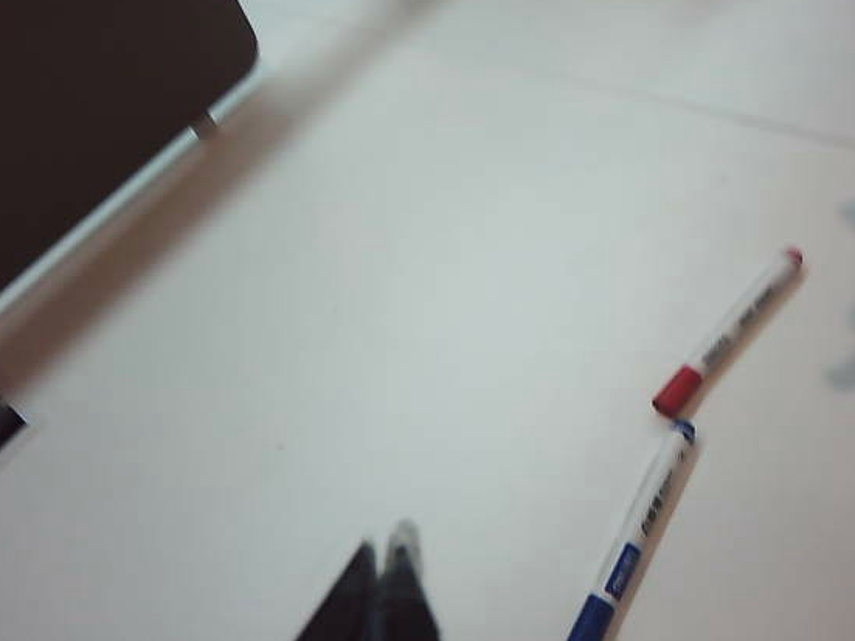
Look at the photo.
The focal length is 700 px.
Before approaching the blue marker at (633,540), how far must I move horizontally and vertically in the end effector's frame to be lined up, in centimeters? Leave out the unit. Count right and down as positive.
[+10.7, +22.5]

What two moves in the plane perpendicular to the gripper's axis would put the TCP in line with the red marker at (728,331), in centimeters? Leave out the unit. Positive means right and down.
[+18.2, +15.9]

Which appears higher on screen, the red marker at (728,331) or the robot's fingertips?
the red marker at (728,331)

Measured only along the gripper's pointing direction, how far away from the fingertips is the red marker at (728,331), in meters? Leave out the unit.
0.315

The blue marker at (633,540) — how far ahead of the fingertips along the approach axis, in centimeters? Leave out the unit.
20.6

